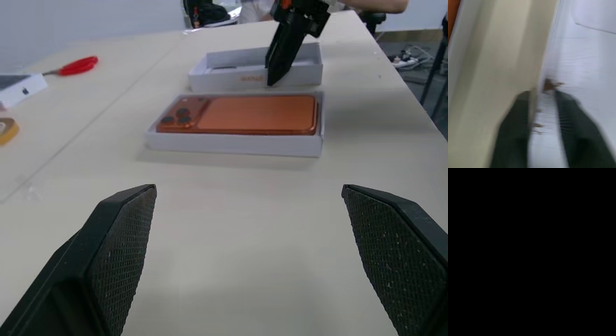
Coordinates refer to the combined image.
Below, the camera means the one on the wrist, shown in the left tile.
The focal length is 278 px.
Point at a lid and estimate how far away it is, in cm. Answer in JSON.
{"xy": [224, 80], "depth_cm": 37.1}
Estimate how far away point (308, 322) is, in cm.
11.9
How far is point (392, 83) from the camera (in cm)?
32.1
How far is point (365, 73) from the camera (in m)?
0.351
